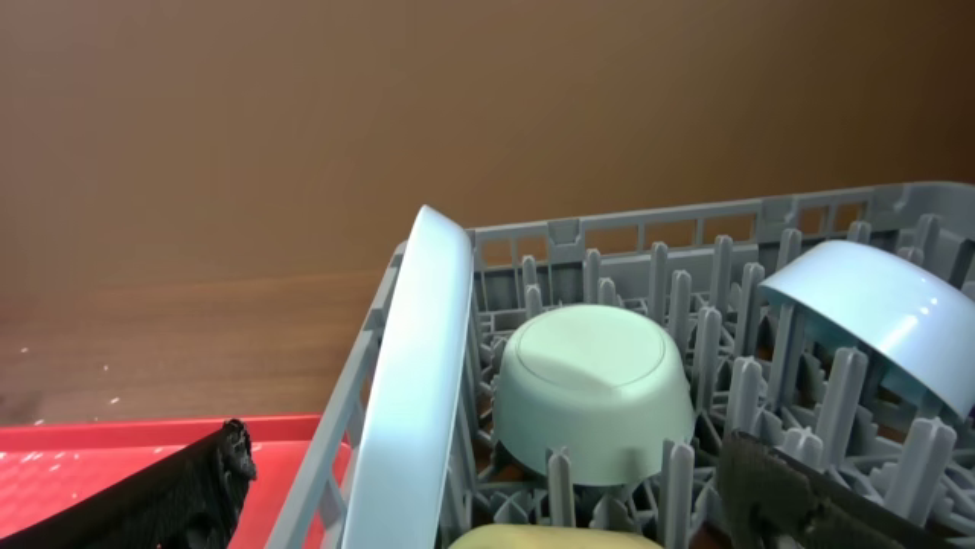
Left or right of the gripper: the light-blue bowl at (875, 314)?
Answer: The answer is right.
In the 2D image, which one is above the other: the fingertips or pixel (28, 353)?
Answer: In the 2D image, pixel (28, 353) is above the fingertips.
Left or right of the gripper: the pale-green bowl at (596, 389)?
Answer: The answer is right.
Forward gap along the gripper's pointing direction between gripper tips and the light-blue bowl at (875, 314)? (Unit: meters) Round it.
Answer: Approximately 0.14 m.
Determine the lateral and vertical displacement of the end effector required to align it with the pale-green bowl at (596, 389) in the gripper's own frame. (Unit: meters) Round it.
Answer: Shift 0.06 m right and 0.08 m down.
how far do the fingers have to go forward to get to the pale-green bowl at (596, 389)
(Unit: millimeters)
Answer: 129 mm along the approach axis.
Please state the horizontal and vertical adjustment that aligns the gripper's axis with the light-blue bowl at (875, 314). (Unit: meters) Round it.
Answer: Move 0.20 m right and 0.05 m down.
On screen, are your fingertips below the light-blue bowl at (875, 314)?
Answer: Yes.
